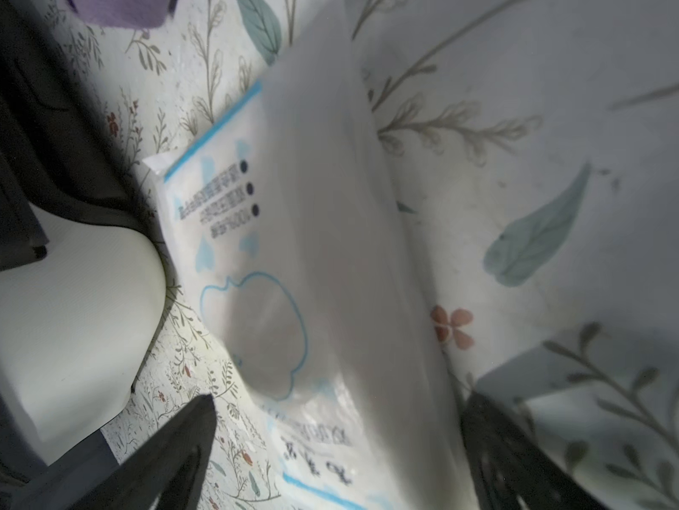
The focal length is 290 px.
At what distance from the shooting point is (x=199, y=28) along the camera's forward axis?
4.55 inches

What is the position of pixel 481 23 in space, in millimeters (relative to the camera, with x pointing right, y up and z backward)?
(33, 49, -64)

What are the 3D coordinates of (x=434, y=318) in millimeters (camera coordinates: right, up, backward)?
(31, -20, -94)

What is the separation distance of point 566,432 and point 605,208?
0.059m

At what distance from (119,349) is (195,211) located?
0.136 meters

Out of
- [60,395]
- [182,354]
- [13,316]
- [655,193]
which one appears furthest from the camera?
[182,354]

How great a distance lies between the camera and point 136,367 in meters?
0.223

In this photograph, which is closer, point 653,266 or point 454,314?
point 653,266

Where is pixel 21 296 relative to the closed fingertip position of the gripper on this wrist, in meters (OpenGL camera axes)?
(-0.141, 0.031, -0.032)

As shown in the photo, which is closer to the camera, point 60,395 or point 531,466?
point 531,466

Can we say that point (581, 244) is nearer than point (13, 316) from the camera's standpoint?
Yes

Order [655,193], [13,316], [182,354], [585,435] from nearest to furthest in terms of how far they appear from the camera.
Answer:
1. [655,193]
2. [585,435]
3. [13,316]
4. [182,354]

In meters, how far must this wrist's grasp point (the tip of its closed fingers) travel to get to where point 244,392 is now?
0.120

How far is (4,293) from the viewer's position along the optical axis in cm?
12.4

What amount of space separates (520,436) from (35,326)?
194 mm

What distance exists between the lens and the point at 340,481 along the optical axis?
0.296 ft

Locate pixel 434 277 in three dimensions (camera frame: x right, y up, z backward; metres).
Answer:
(0.030, -0.006, -0.089)

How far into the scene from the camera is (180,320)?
0.217 metres

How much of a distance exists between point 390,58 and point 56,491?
0.966 meters

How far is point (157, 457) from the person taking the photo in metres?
0.067

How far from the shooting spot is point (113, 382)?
0.202 m

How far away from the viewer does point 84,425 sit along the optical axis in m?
0.218

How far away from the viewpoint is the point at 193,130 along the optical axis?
13.8cm

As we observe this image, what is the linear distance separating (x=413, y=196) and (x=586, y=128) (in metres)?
0.041

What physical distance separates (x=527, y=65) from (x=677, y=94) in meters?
0.026

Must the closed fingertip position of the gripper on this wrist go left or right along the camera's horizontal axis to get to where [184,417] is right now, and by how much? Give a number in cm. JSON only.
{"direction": "left", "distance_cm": 4.2}

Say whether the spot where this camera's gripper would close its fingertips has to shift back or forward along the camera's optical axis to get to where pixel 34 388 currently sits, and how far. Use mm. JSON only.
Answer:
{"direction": "forward", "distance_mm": 42}
